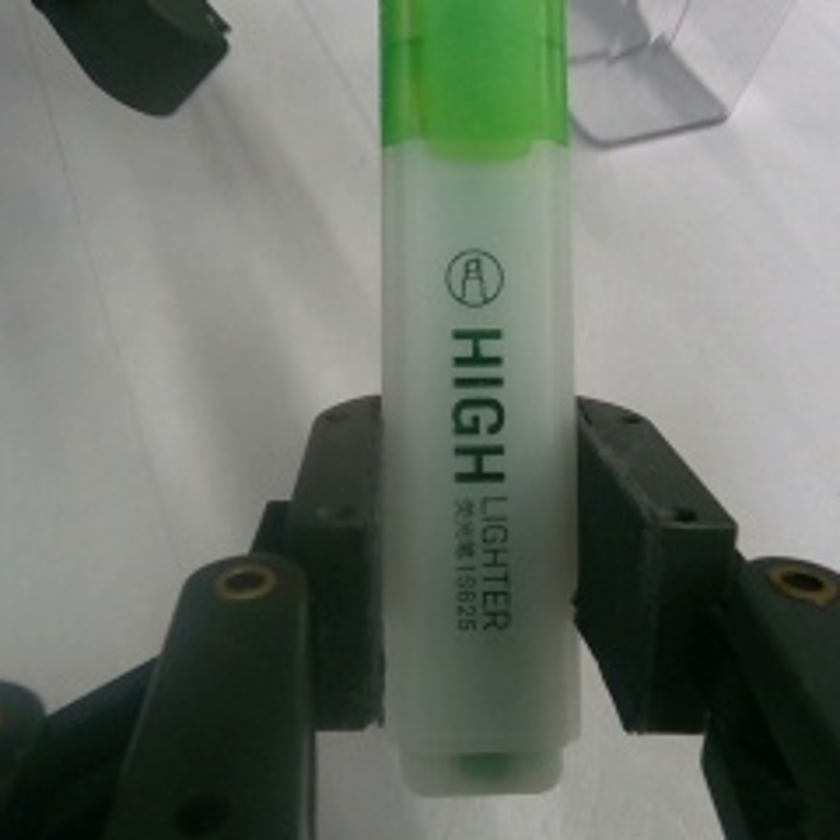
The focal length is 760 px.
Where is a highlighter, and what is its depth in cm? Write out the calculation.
Position in the image: (477, 351)
Edges: (386, 397), (572, 397)
Apparent size = 572 - 386 = 186 px
Physical size ≈ 2.0 cm
Depth = focal length × physical size / apparent size = 760 × 2.0 / 186 = 8.2 cm
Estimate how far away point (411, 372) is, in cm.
8.0
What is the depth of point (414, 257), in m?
0.080
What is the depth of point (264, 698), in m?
0.053
